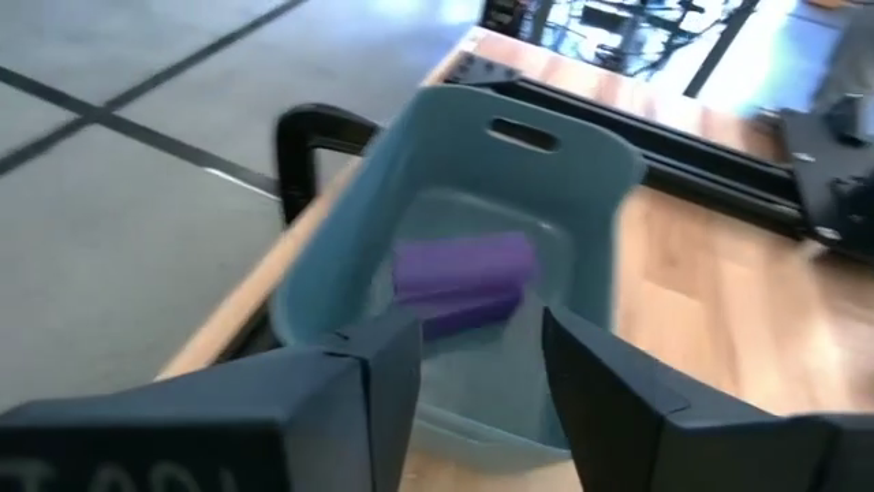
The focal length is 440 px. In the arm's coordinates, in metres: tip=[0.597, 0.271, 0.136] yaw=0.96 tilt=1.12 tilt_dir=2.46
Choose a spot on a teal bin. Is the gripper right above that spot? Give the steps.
Teal bin: at (471, 172)
Spot straight below the gripper: (448, 418)
Error right in the image ≈ 0.022 m
Error up in the image ≈ 0.184 m
Image right, in the arm's axes = (cos(yaw), sin(yaw)) = (cos(0.96), sin(0.96)) = (0.574, 0.819)
Image up, in the arm's axes = (-sin(yaw), cos(yaw)) = (-0.819, 0.574)
Move = error right × image right + error up × image up = 0.022 × (0.574, 0.819) + 0.184 × (-0.819, 0.574) = (-0.138, 0.124) m
Target = tip + move = (0.597, 0.271) + (-0.138, 0.124) = (0.459, 0.395) m
Length of the move = √((-0.138)² + 0.124²) = 0.186 m
Lined up (within 0.02 m)? 0.186 ≥ 0.02, so no
